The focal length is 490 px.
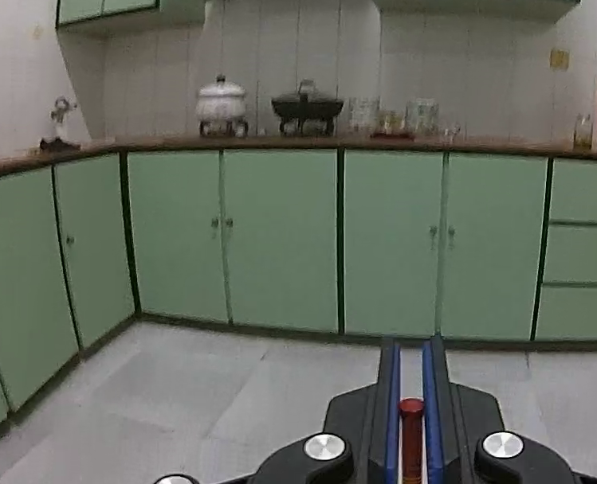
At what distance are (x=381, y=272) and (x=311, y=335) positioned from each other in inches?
16.30

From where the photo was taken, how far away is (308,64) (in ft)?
7.101

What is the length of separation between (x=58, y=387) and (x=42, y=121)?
48.70 inches

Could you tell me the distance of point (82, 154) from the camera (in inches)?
67.19

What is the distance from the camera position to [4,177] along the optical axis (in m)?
1.315

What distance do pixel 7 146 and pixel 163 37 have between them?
984 mm

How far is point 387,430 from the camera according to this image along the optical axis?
86 mm

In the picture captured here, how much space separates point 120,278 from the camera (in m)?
1.996

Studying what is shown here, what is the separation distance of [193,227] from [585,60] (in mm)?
1844

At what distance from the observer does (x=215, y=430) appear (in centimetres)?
137.0

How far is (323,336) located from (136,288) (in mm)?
857

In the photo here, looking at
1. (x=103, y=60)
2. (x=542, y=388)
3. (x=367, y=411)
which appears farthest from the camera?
(x=103, y=60)

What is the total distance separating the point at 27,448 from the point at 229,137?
1.373 meters

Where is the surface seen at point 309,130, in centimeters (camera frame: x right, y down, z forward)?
(3.8, -45.2, 197.2)

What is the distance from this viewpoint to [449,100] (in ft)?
6.634

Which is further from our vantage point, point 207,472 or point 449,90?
point 449,90

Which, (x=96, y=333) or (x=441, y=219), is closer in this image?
(x=441, y=219)

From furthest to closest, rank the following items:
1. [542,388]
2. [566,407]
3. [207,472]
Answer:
[542,388] → [566,407] → [207,472]

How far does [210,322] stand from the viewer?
6.754 feet

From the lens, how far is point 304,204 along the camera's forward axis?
69.83 inches

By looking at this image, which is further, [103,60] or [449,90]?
[103,60]

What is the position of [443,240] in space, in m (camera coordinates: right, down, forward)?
(0.505, -0.003, 1.659)

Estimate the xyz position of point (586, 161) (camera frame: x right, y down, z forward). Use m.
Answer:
(0.965, -0.276, 1.435)
